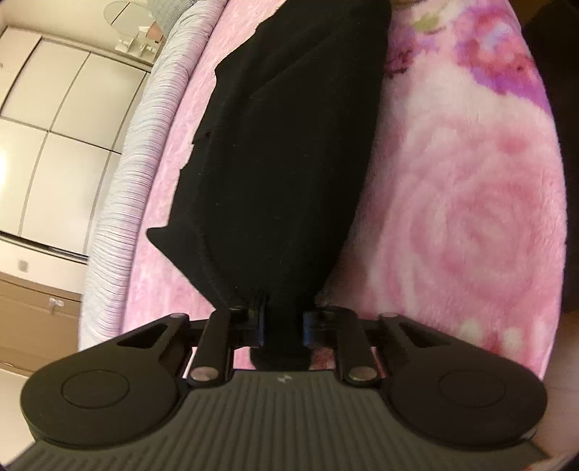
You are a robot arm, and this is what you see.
Depth reading at the black garment at x=282, y=152?
(1) 17.5 centimeters (2) 9.1 centimeters
(1)

Depth reading at the pink flowered blanket at x=470, y=217?
(1) 8.9 centimeters (2) 6.2 centimeters (3) 4.3 centimeters
(1)

Depth reading at the surface at x=263, y=215?
(1) 5.1 centimeters (2) 7.8 centimeters (3) 17.9 centimeters (4) 11.8 centimeters
(3)

